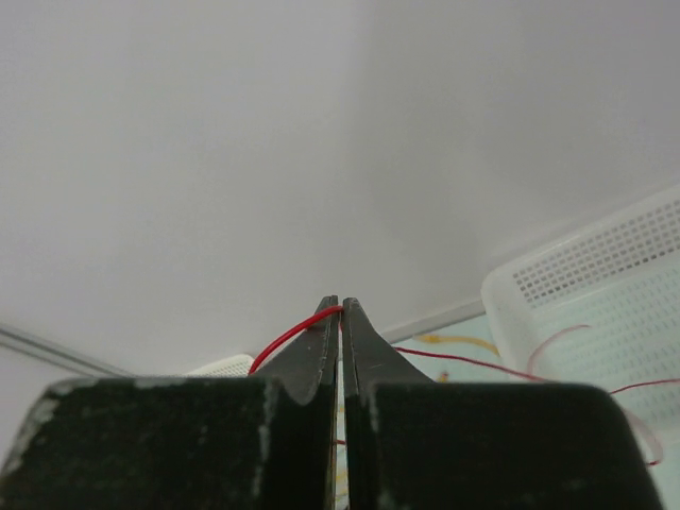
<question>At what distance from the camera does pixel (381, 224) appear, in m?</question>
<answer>About 0.572 m.</answer>
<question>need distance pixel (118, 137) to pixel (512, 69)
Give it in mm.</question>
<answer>Roughly 424 mm in a straight line.</answer>
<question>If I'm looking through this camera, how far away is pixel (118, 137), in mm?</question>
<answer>Approximately 456 mm.</answer>
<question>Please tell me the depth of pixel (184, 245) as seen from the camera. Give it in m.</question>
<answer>Around 0.594 m.</answer>
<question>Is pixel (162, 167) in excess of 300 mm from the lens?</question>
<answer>yes</answer>
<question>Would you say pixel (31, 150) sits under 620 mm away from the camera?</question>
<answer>yes</answer>
